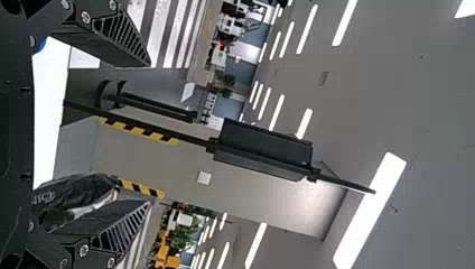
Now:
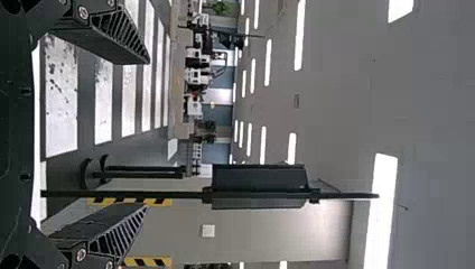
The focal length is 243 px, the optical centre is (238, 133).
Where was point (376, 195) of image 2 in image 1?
[373, 191]
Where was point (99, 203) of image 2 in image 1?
[110, 125]
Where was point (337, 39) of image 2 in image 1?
[389, 23]
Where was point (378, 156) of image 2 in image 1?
[387, 155]
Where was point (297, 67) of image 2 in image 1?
[335, 43]
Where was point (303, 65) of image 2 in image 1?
[342, 43]
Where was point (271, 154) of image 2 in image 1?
[282, 123]
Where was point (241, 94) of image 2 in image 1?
[269, 56]
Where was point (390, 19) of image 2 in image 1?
[457, 15]
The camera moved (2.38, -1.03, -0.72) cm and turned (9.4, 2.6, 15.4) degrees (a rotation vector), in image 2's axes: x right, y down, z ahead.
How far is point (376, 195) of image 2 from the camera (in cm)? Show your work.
Match in image 1: (373, 191)
Lens distortion: small
Without the rotation = (373, 191) rotated by (-9.4, -2.6, -15.4) degrees = (380, 195)
Disparity in x = 380 - 376 = 4 px, too small to triangulate
Depth by eye ~ 181.6 cm
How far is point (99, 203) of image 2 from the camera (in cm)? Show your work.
Match in image 1: (110, 125)
Lens distortion: small
Without the rotation = (110, 125) rotated by (-9.4, -2.6, -15.4) degrees = (101, 202)
Disparity in x = 101 - 99 = 2 px, too small to triangulate
Depth by eye ~ 224.7 cm
